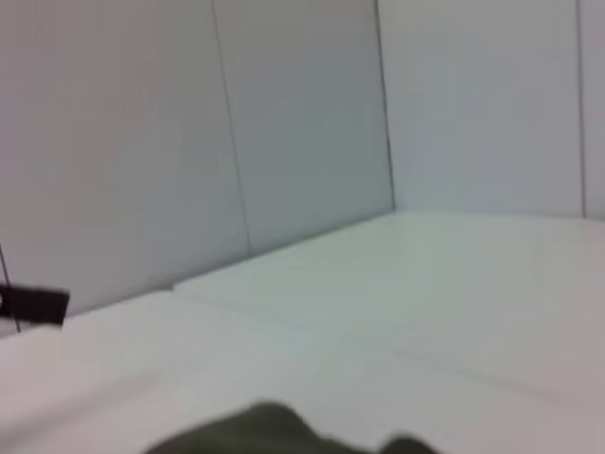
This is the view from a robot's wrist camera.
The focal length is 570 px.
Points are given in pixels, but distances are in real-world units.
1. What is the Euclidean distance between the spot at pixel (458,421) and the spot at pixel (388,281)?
372 mm
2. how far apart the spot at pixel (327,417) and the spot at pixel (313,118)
753 mm
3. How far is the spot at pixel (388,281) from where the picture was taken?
791 mm
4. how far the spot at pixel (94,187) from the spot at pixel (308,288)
342 mm
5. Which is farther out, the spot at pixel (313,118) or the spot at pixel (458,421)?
the spot at pixel (313,118)
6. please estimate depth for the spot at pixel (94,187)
832 mm
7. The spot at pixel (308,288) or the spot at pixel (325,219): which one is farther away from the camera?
the spot at pixel (325,219)
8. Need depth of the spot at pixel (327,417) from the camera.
454 mm
